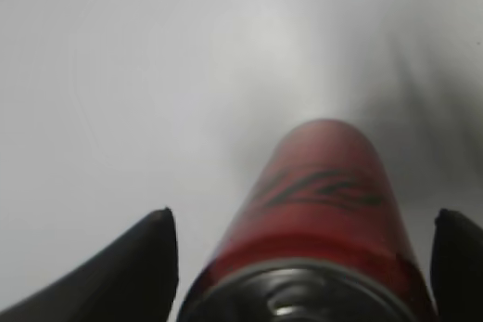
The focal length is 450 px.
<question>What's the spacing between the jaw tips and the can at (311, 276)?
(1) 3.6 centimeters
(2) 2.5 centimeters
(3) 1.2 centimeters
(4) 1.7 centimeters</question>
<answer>(1)</answer>
